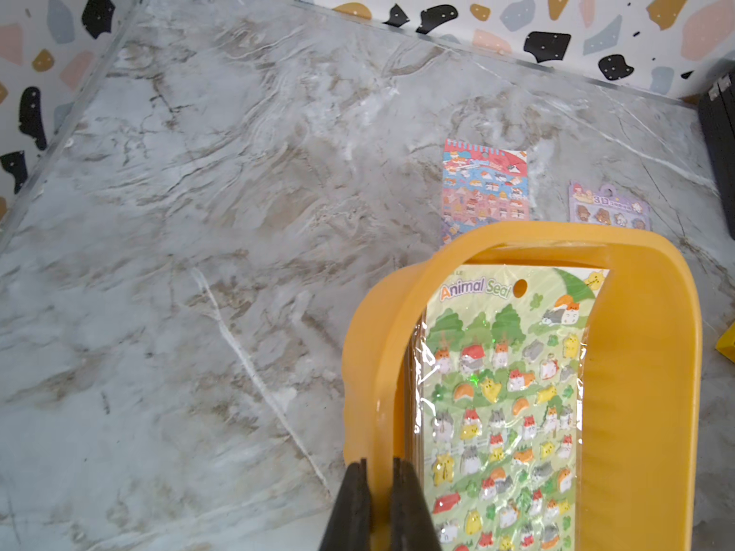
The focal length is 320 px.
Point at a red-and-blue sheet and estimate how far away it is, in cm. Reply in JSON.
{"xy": [486, 188], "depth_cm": 33.6}
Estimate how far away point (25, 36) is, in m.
0.314
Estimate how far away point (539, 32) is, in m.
0.404
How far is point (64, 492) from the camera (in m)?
0.219
